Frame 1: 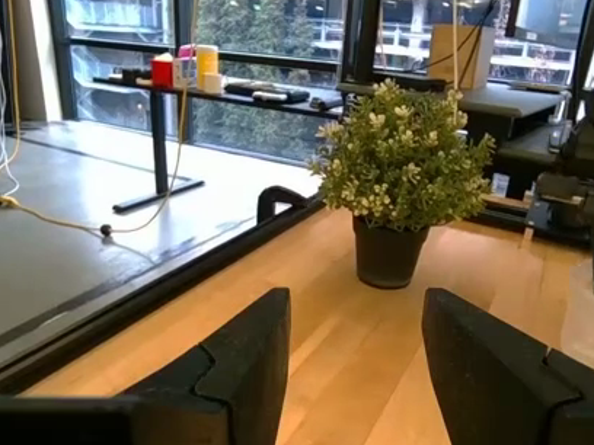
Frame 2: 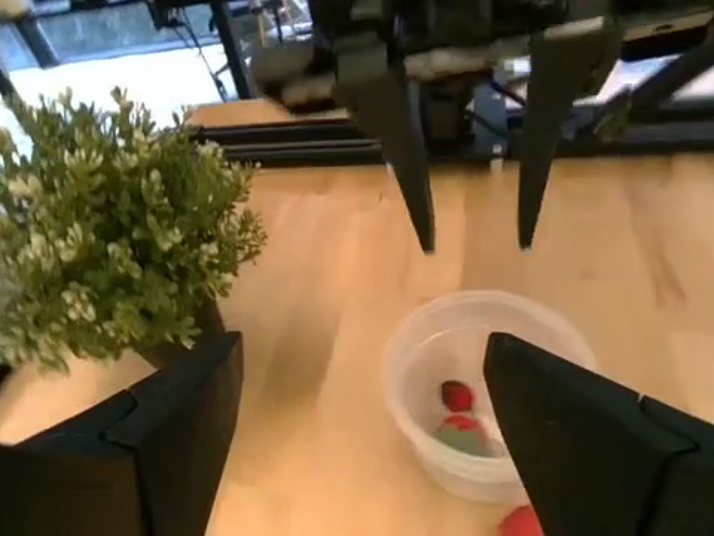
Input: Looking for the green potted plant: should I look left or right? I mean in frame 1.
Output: right
